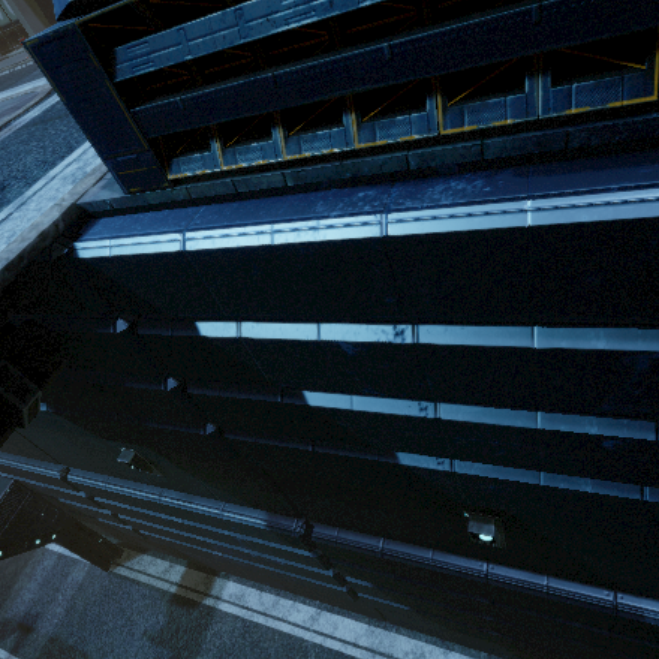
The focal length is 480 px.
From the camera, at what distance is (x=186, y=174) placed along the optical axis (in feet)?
11.1

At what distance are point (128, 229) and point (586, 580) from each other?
6.64 metres

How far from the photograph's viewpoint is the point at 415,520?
6481mm

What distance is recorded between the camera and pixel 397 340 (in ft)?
11.3

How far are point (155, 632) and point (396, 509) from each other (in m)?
11.1

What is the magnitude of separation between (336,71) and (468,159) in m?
0.88

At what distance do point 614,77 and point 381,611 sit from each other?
1191 centimetres

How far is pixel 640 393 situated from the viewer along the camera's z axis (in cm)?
310

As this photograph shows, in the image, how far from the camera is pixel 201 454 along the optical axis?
21.3 feet

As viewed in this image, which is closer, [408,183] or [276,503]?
[408,183]

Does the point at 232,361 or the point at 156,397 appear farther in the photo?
the point at 156,397

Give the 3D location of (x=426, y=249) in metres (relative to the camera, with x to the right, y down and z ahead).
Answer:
(0.54, -0.46, 2.72)

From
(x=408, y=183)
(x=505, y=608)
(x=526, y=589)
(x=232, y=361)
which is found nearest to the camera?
(x=408, y=183)

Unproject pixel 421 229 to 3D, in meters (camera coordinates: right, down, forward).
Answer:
(0.50, -0.56, 2.64)

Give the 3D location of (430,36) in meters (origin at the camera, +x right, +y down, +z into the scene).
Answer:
(0.49, -1.43, 2.28)

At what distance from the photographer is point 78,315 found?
4904 millimetres

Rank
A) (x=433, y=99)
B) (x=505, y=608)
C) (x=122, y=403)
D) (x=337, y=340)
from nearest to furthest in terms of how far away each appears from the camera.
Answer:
(x=433, y=99), (x=337, y=340), (x=122, y=403), (x=505, y=608)

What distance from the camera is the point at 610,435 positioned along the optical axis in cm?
352

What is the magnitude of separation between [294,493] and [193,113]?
222 inches

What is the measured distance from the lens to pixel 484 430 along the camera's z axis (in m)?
3.96

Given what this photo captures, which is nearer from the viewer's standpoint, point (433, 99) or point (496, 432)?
point (433, 99)

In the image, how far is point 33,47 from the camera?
2939mm

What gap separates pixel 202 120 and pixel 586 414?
3371mm
